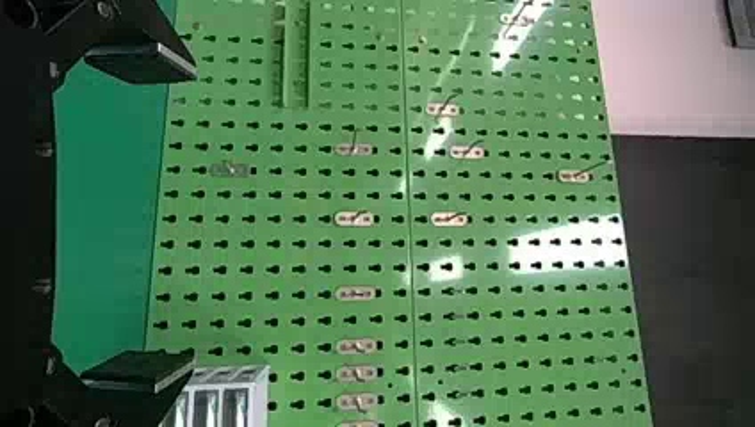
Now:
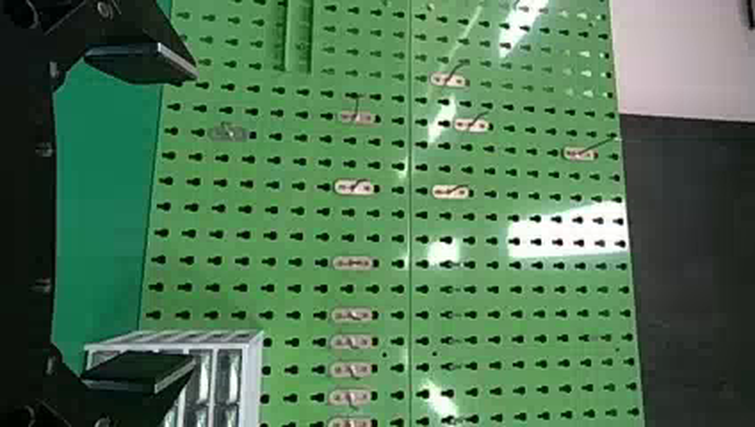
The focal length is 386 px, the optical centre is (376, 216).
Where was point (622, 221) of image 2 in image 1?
[620, 241]
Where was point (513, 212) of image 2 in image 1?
[512, 236]
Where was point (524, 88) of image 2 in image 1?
[517, 114]
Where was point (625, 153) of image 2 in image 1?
[620, 173]
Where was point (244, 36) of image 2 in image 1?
[243, 75]
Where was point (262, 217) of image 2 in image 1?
[264, 252]
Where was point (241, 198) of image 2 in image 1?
[243, 233]
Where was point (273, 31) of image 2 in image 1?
[271, 68]
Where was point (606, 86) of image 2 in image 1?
[596, 109]
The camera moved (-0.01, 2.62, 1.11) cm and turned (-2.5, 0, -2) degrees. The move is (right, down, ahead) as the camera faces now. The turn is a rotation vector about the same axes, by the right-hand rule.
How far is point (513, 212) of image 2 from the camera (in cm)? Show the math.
In image 1: (512, 236)
Lens distortion: small
With the camera's turn undone = (512, 236) rotated by (2.5, 0, 2) degrees = (511, 224)
Parallax in y = 224 - 212 = 12 px
Pixels from centre = 224 - 216 = 8 px
Depth = (focal length × move down - pixels from centre × move ahead) / parallax = (386 × 2.62 - 8 × 1.11) / 12 = (1011.32 - 8.88) / 12 = 1002.44 / 12 = 83.5 cm
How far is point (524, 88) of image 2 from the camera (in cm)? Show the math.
In image 1: (517, 114)
Lens distortion: small
With the camera's turn undone = (517, 114) rotated by (2.5, 0, 2) degrees = (523, 101)
Parallax in y = 101 - 88 = 13 px
Pixels from centre = 101 - 216 = -115 px
Depth = (focal length × move down - pixels from centre × move ahead) / parallax = (386 × 2.62 - (-115) × 1.11) / 13 = (1011.32 - (-127.65)) / 13 = 1138.97 / 13 = 87.6 cm
